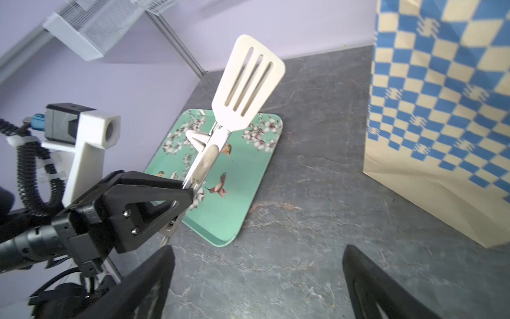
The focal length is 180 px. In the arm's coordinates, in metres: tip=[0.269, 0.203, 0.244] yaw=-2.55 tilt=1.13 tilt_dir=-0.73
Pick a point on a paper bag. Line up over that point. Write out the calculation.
Paper bag: at (438, 150)
Going straight down, the gripper lands at: (328, 274)
Error right in the picture ≈ 0.138 m
Error up in the picture ≈ 0.085 m
Picture right, in the arm's axes = (cos(yaw), sin(yaw)) = (cos(-2.55), sin(-2.55)) = (-0.830, -0.558)
Picture up, in the arm's axes = (-sin(yaw), cos(yaw)) = (0.558, -0.830)
Move = error right * picture right + error up * picture up = 0.138 * (-0.830, -0.558) + 0.085 * (0.558, -0.830) = (-0.067, -0.148) m
Target = tip + move = (0.269, 0.203) + (-0.067, -0.148) = (0.202, 0.055) m
Length of the move = sqrt((-0.067)^2 + (-0.148)^2) = 0.162 m
Lined up to begin with (within 0.02 m)? 0.162 >= 0.02, so no
